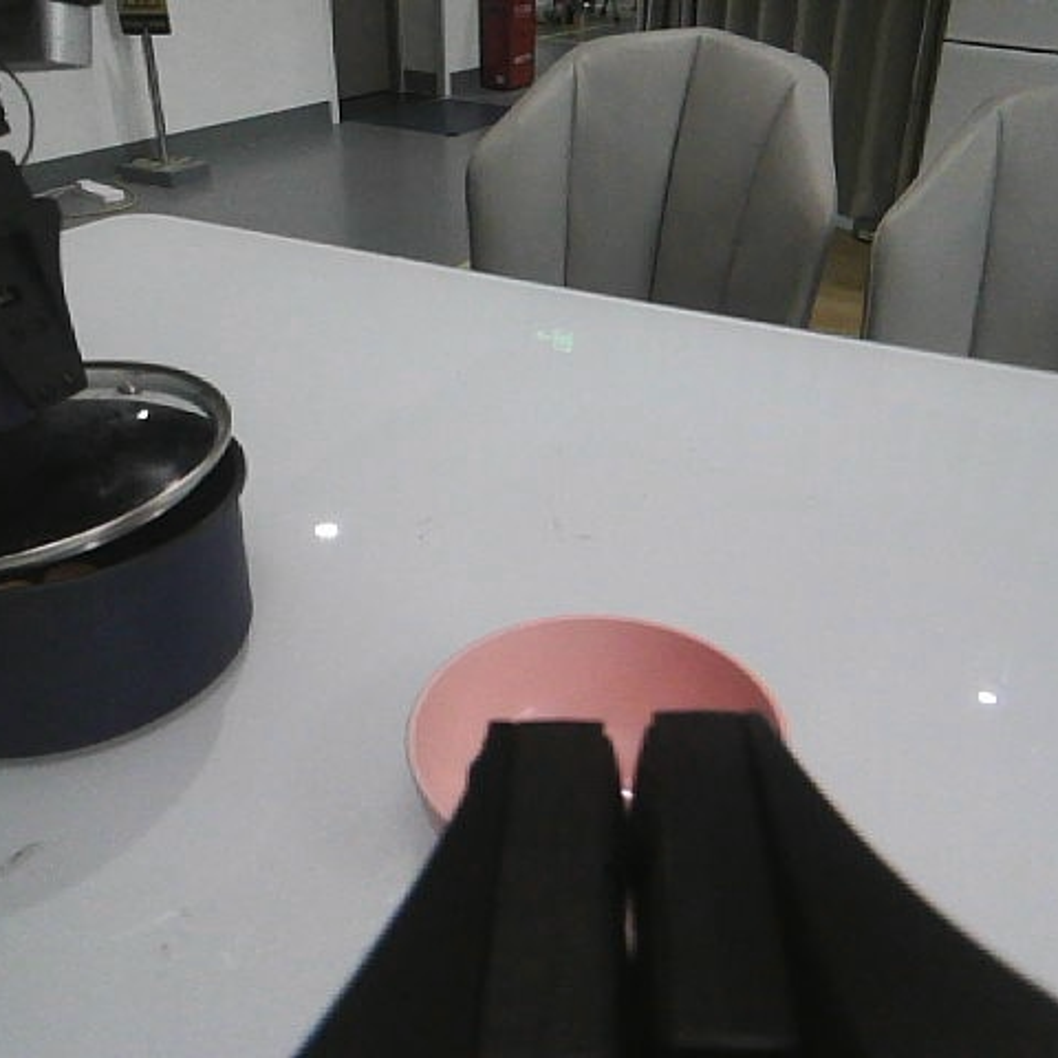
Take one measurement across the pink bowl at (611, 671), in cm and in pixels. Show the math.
Actual span ≈ 13.2 cm
Edge pixels: (407, 733), (756, 679)
Span in the image = √((756 - 407)² + (733 - 679)²) = 353 px
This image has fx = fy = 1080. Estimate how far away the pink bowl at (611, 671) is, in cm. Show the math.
Depth = focal length × actual span / span in the image = 1080 × 13.2 / 353 = 40.4 cm
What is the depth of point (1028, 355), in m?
1.23
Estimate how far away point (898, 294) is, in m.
1.19
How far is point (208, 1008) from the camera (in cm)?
35.0
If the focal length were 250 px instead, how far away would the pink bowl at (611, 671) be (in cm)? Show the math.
Depth = focal length × actual span / span in the image = 250 × 13.2 / 353 = 9.3 cm
